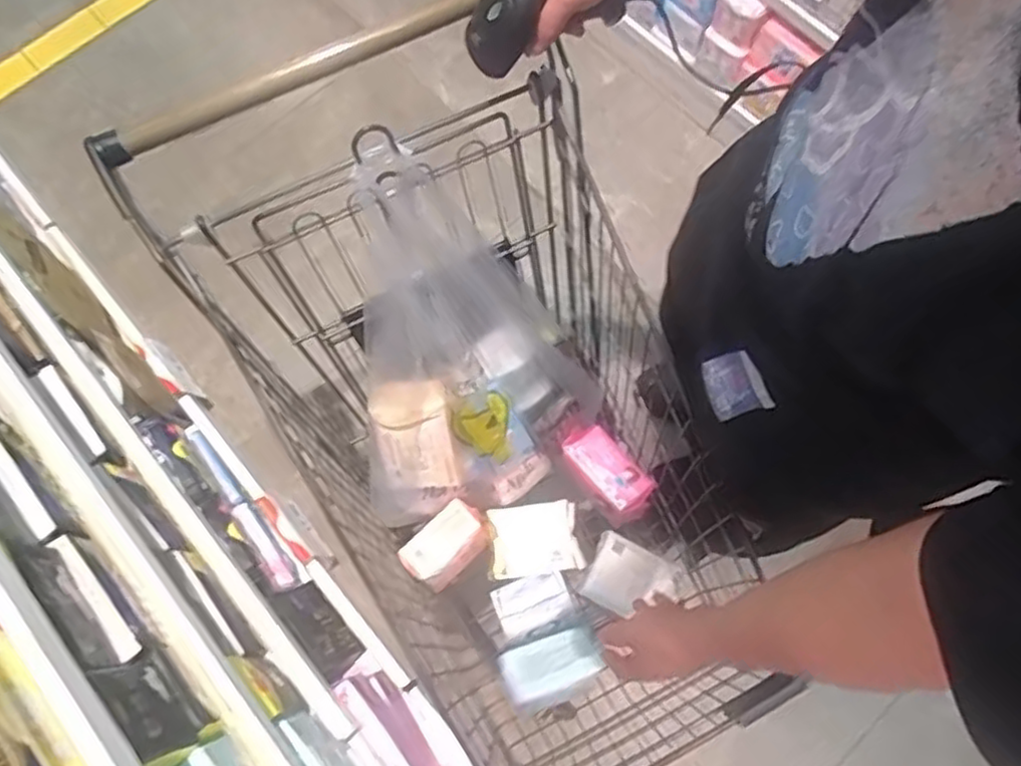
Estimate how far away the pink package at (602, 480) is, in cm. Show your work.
Endpoints: (572, 429), (643, 512)
Physical span ≈ 15.1 cm
Apparent span = √((643 − 572)² + (512 − 429)²) = 109 px
Focal length ≈ 700 px
Distance = focal length × physical span ÷ apparent span = 700 × 15.1 ÷ 109 = 97.0 cm
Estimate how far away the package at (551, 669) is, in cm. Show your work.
Endpoints: (504, 685), (600, 652)
Physical span ≈ 12.6 cm
Apparent span = √((600 − 504)² + (685 − 652)²) = 102 px
Distance = focal length × physical span ÷ apparent span = 700 × 12.6 ÷ 102 = 86.5 cm
